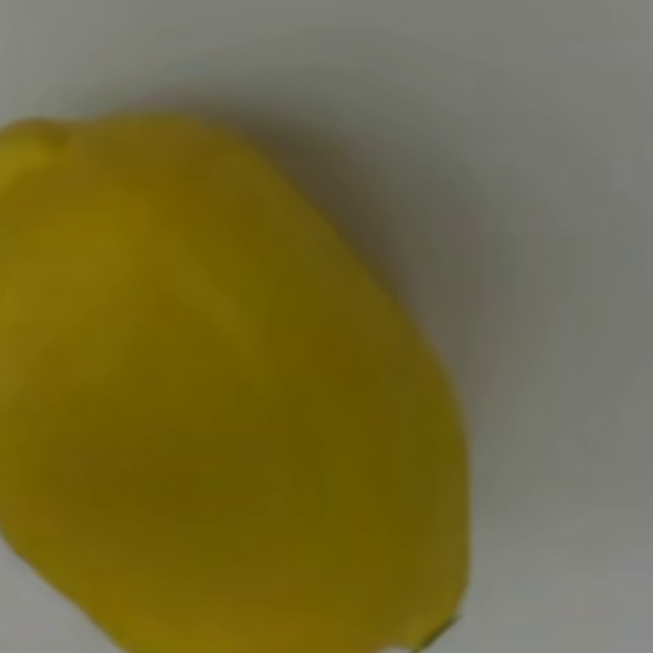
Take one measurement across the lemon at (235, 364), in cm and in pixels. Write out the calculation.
Physical size ≈ 6.5 cm
Edge pixels: (27, 563), (354, 252)
Apparent size = √((354 - 27)² + (563 - 252)²) = 451 px
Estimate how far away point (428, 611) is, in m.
0.179
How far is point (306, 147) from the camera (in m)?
0.208
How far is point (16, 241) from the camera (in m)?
0.168
